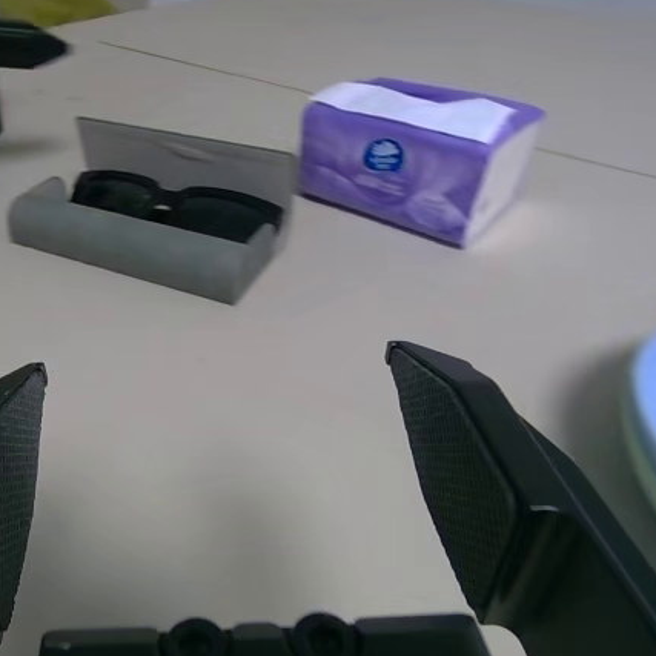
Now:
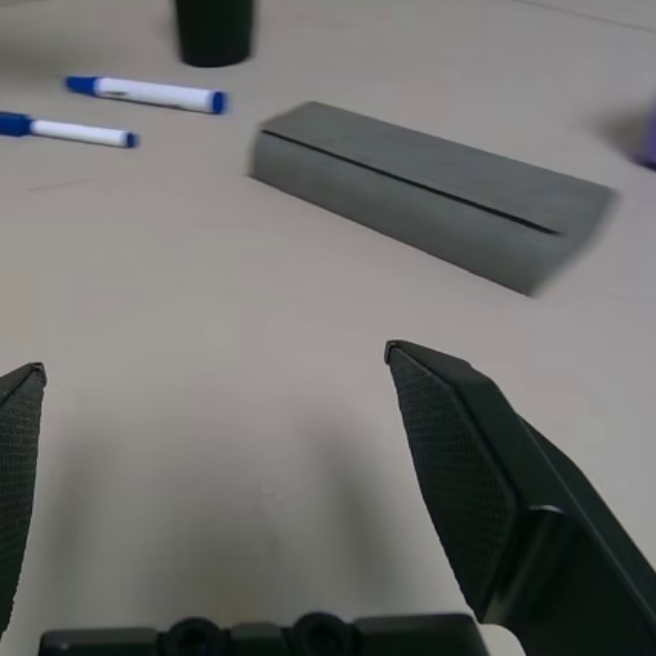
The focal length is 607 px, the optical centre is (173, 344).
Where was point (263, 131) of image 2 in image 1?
[20, 198]
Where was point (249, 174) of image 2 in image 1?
[9, 239]
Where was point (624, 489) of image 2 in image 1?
[296, 424]
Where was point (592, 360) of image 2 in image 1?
[274, 342]
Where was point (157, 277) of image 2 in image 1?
out of view
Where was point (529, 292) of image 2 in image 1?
[231, 302]
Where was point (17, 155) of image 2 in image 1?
out of view
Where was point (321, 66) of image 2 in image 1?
[63, 136]
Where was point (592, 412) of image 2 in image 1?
[275, 378]
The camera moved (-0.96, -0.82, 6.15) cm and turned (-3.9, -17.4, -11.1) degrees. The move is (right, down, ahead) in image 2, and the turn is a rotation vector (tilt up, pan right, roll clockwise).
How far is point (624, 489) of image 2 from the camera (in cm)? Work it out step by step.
In image 1: (296, 424)
Lens distortion: too large to triangulate
Estimated depth ~ 17.6 cm
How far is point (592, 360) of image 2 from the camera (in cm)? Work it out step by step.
In image 1: (274, 342)
Lens distortion: small
Without the rotation = (274, 342) rotated by (3.9, 17.4, 11.1) degrees = (482, 339)
Shift in x = 482 - 592 = -110 px
Pixels from centre = 482 - 173 = 309 px
Depth = (focal length * move right - pixels from centre * move ahead) / shift = (607 * (-0.96) - 309 * 6.15) / (-110) = (-582.72 - 1900.35) / (-110) = -2483.07 / (-110) = 22.6 cm
